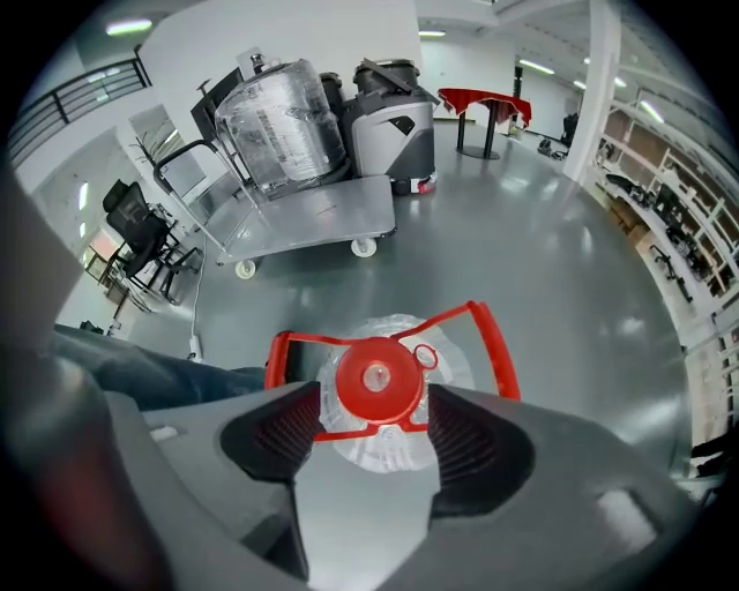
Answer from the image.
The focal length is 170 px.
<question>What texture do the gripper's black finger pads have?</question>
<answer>Ridged</answer>
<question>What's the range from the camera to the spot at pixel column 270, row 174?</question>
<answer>About 103.3 cm</answer>
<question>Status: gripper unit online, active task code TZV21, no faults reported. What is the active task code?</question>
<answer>TZV21</answer>
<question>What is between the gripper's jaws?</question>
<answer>A clear bottle with a red cap and handle</answer>
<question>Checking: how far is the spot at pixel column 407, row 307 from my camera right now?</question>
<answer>About 71.5 cm</answer>
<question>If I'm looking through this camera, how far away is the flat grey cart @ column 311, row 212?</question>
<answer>About 89.9 cm</answer>
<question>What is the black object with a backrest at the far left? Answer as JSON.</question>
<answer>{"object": "office chair"}</answer>
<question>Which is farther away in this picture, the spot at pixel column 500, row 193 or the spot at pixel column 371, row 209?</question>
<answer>The spot at pixel column 500, row 193</answer>
